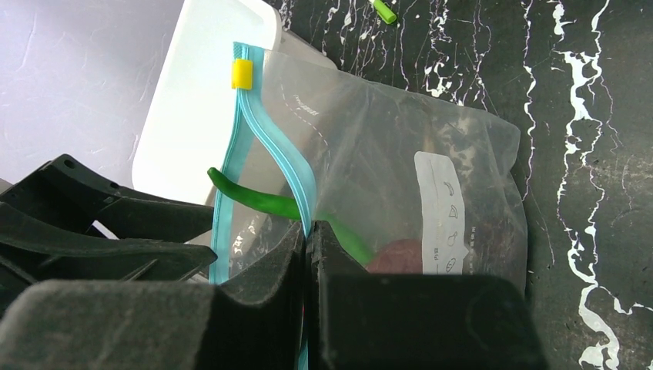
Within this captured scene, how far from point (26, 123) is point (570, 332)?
822 mm

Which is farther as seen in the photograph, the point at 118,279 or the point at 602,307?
the point at 602,307

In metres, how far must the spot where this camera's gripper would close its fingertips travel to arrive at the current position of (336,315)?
0.113

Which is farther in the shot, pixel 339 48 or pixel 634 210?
pixel 339 48

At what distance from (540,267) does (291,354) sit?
0.902 feet

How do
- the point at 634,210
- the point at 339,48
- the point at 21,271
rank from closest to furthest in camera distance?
the point at 21,271 → the point at 634,210 → the point at 339,48

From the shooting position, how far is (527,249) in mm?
292

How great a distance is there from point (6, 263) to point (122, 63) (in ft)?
2.076

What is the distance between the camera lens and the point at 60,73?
60.9cm

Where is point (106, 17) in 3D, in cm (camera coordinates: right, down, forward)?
(-43.6, -33.8, 65.3)

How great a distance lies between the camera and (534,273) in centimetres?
28.7

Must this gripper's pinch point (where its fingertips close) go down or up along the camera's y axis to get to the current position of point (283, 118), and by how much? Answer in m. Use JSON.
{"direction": "up", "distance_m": 0.054}

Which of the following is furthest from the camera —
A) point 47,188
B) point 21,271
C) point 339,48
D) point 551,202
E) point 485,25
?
point 339,48

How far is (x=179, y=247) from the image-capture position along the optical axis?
0.211 metres

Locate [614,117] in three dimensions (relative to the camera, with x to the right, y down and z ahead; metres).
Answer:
(0.226, -0.056, 0.259)

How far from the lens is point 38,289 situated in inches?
1.29

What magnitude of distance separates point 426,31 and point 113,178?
0.644m

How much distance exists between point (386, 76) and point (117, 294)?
428 millimetres

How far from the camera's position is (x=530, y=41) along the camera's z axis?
1.007 ft

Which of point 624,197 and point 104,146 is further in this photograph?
point 104,146

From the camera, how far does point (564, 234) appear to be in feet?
0.900

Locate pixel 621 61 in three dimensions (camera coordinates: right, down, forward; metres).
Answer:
(0.232, -0.100, 0.260)

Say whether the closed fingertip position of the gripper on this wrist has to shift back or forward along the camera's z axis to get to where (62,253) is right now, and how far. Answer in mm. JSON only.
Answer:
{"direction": "forward", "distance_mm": 32}

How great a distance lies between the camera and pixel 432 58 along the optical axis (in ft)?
1.241

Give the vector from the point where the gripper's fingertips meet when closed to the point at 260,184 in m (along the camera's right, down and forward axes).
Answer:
(-0.028, -0.019, 0.036)

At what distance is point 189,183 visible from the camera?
2.274 ft

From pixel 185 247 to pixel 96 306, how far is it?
0.640 feet
